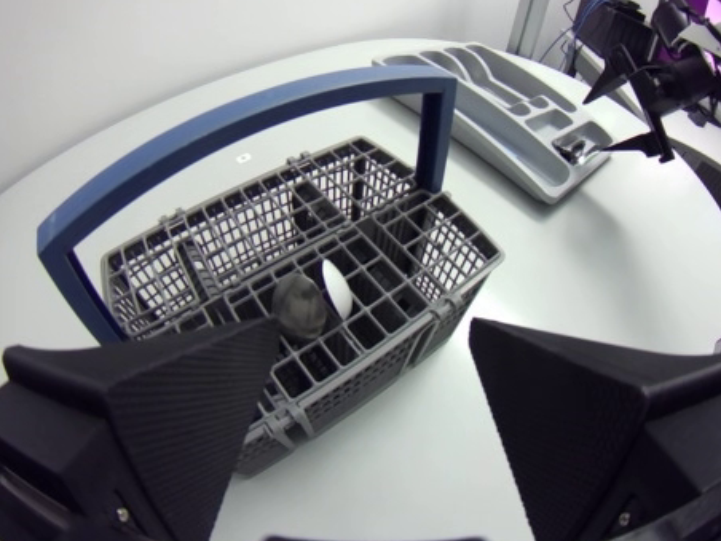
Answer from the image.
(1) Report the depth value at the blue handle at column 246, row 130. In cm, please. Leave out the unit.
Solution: 11.5
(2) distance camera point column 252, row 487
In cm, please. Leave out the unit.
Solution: 22.6
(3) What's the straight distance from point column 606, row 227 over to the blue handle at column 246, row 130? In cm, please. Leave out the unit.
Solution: 46.3
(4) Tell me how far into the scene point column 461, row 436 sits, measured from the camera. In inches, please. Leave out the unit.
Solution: 10.1
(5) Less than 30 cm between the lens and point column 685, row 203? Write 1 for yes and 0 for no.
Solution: 0
